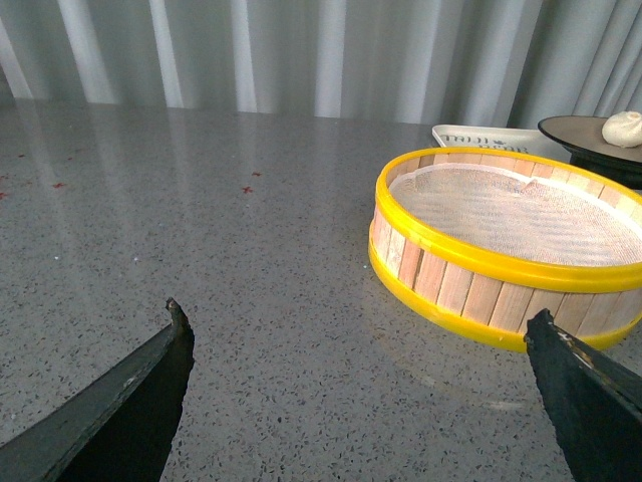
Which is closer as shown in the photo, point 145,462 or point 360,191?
point 145,462

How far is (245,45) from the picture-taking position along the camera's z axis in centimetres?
68.3

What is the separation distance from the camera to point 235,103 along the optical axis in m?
0.757

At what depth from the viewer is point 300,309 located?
0.294 metres

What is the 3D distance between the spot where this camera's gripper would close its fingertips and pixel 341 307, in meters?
0.197

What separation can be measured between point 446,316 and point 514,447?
91 mm

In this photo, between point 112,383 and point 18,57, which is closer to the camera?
point 112,383

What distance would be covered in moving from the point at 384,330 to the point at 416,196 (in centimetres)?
16.2

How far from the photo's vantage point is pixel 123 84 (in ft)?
2.498

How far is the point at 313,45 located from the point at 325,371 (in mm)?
616

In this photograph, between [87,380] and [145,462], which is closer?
[145,462]

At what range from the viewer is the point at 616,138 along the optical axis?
1.695 feet

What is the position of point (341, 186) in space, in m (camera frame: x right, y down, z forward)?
(0.026, -0.074, 0.486)

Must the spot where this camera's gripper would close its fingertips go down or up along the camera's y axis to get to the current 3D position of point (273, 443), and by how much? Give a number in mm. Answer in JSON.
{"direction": "down", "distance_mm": 82}

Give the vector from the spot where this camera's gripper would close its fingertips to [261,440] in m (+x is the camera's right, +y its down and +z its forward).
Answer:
(-0.041, 0.081, 0.104)

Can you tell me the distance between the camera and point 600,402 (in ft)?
0.250

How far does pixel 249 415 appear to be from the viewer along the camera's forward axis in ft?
0.714

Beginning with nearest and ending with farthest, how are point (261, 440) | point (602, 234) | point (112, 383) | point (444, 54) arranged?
point (112, 383)
point (261, 440)
point (602, 234)
point (444, 54)

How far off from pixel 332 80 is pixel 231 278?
515mm

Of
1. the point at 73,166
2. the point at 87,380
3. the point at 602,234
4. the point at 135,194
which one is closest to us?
the point at 87,380

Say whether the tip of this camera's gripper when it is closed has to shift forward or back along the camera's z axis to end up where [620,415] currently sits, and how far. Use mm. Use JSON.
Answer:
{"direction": "back", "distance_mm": 30}

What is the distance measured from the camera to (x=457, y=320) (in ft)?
0.896

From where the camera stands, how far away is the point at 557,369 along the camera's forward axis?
87 mm

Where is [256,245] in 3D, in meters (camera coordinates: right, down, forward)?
(-0.058, -0.001, 0.365)

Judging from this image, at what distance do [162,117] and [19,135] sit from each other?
0.219 meters

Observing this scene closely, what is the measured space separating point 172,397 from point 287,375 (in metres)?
0.163

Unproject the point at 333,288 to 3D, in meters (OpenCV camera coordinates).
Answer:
(0.011, 0.033, 0.317)
